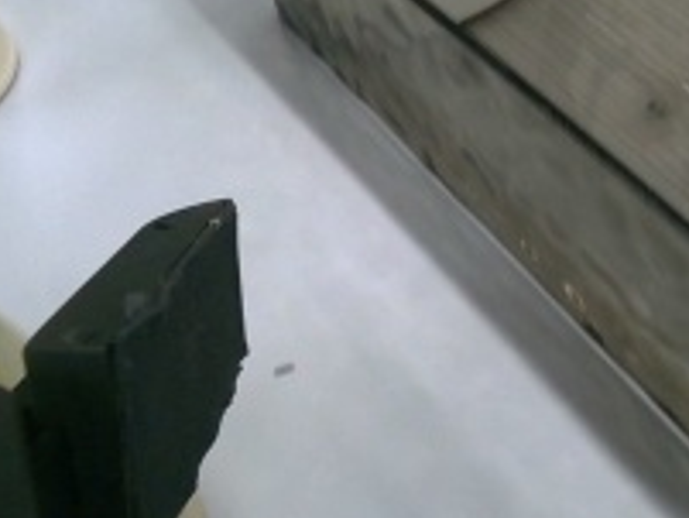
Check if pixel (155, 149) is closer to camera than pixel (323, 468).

No

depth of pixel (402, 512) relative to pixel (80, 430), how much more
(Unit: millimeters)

~126 millimeters

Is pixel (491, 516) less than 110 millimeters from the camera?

No

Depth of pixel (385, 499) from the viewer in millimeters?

~200 millimeters

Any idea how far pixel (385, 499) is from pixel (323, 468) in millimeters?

~18 millimeters

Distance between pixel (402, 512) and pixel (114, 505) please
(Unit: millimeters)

~137 millimeters

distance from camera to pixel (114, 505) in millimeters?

~73 millimeters

